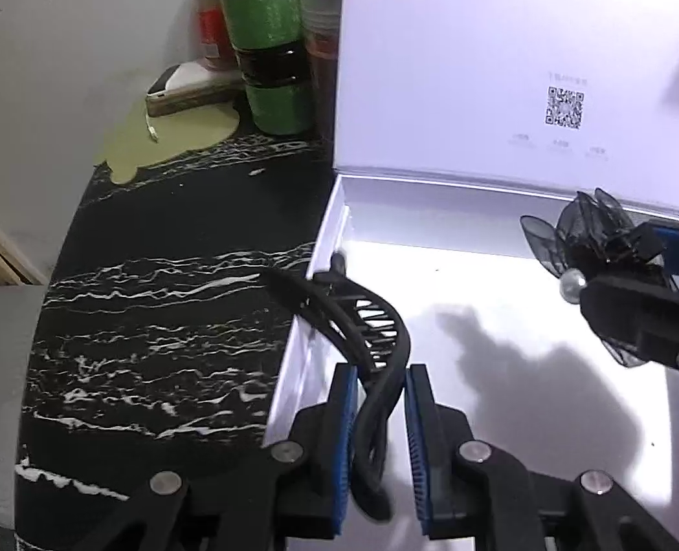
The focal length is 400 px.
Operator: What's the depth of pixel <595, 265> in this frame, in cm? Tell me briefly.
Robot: Maybe 10.4 centimeters.
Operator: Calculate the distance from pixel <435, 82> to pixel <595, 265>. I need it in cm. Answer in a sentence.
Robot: The distance is about 11.5 centimeters.
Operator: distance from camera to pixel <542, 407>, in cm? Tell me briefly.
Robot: Approximately 17.5 centimeters.
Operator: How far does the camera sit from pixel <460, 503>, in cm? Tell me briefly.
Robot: About 6.7 centimeters from the camera.
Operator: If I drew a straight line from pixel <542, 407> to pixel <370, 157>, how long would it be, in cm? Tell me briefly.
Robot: 15.4 centimeters or so.
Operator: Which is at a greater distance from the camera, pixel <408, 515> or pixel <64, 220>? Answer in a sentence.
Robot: That would be pixel <64, 220>.
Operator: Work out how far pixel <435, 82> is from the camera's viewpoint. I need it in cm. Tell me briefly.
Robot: Around 16.9 centimeters.
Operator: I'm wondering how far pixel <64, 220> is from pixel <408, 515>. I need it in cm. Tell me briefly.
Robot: ~68.2 centimeters
